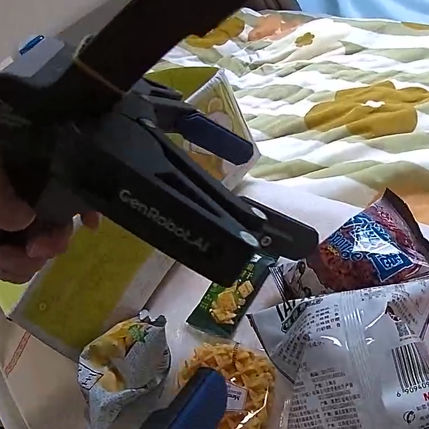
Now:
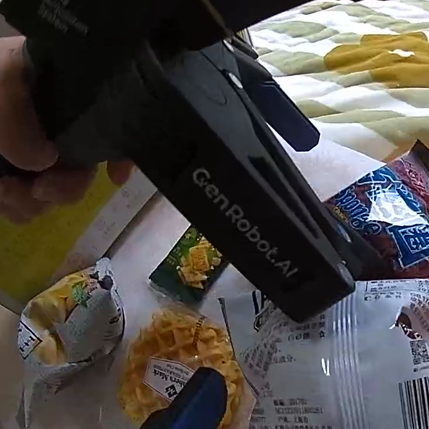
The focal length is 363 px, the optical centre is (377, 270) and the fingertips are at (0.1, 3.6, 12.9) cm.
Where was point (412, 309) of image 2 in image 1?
[394, 303]
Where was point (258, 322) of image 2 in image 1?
[285, 326]
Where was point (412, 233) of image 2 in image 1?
[385, 257]
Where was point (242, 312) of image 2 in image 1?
[270, 323]
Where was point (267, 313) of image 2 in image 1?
[292, 319]
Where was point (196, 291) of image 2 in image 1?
[228, 327]
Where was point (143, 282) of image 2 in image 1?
[182, 325]
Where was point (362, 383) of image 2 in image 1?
[369, 352]
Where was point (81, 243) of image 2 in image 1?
[125, 298]
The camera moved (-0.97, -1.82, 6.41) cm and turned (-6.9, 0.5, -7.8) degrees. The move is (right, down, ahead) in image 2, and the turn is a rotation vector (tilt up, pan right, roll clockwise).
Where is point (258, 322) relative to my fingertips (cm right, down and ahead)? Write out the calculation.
Match in image 1: (285, 326)
Lens distortion: small
Corrected for the turn = (285, 326) rotated by (6.9, -0.5, 7.8) degrees = (279, 269)
Disparity in y = 269 - 322 = -53 px
Pixels from centre = 269 - 270 = -1 px
Depth = (focal length · move down - pixels from centre · move ahead) / disparity = (363 · (-1.82) - (-1) · 6.41) / (-53) = (-660.66 - (-6.41)) / (-53) = -654.25 / (-53) = 12.3 cm
Right of the camera ≈ -4.2 cm
Down from the camera ≈ 1.9 cm
From the fingertips = (right, down, depth) - fingertips = (-4.2, 1.9, 12.3) - (0.1, 3.6, 12.9) = (-4.3, -1.7, -0.6) cm
If I closed now, would that point be between the fingertips? no
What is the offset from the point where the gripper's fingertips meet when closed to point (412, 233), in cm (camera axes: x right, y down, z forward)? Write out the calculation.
Match in image 1: (385, 257)
Lens distortion: small
Corrected for the turn = (385, 257) rotated by (6.9, -0.5, 7.8) degrees = (387, 214)
Disparity in x = 387 - 412 = -25 px
Pixels from centre = 387 - 377 = 10 px
Depth = (focal length · move right - pixels from centre · move ahead) / disparity = (363 · (-0.97) - 10 · 6.41) / (-25) = (-352.11 - 64.1) / (-25) = -416.21 / (-25) = 16.6 cm
Right of the camera = (x - centre x) · depth / focal length = (412 - 377) · 16.6 / 363 = 1.6 cm
Down from the camera = (y - centre y) · depth / focal length = (233 - 270) · 16.6 / 363 = -1.7 cm
From the fingertips = (right, down, depth) - fingertips = (1.6, -1.7, 16.6) - (0.1, 3.6, 12.9) = (1.5, -5.3, 3.7) cm
If I closed now, would that point be between the fingertips? no
